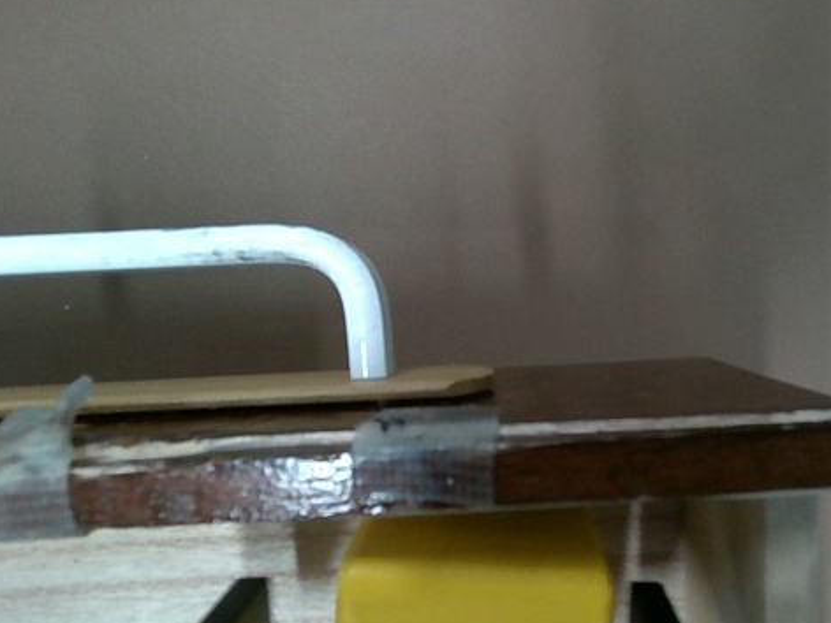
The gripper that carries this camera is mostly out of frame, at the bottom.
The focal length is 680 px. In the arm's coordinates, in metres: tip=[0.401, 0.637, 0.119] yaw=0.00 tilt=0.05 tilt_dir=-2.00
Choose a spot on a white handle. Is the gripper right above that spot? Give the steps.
White handle: at (240, 243)
Going straight down, the gripper lands at: (456, 604)
Error right in the image ~ -0.036 m
Error up in the image ~ 0.086 m
Image right, in the arm's axes = (cos(yaw), sin(yaw)) = (cos(0.00), sin(0.00)) = (1.000, 0.000)
Image up, in the arm's axes = (-sin(yaw), cos(yaw)) = (0.000, 1.000)
Move = error right * image right + error up * image up = -0.036 * (1.000, 0.000) + 0.086 * (0.000, 1.000) = (-0.036, 0.086) m
New position = tip + move = (0.401, 0.637) + (-0.036, 0.086) = (0.365, 0.723) m
Length of the move = sqrt((-0.036)**2 + 0.086**2) = 0.093 m
Lined up (within 0.02 m)? 0.093 >= 0.02, so no
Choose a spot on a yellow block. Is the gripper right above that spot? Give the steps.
Yellow block: at (474, 616)
Going straight down, the gripper lands at: (456, 604)
Error right in the image ~ 0.007 m
Error up in the image ~ 0.019 m
Image right, in the arm's axes = (cos(yaw), sin(yaw)) = (cos(0.00), sin(0.00)) = (1.000, 0.000)
Image up, in the arm's axes = (-sin(yaw), cos(yaw)) = (0.000, 1.000)
Move = error right * image right + error up * image up = 0.007 * (1.000, 0.000) + 0.019 * (0.000, 1.000) = (0.007, 0.019) m
New position = tip + move = (0.401, 0.637) + (0.007, 0.019) = (0.408, 0.656) m
Length of the move = sqrt(0.007**2 + 0.019**2) = 0.02025 m
Lined up (within 0.02 m)? 0.02025 >= 0.02, so no
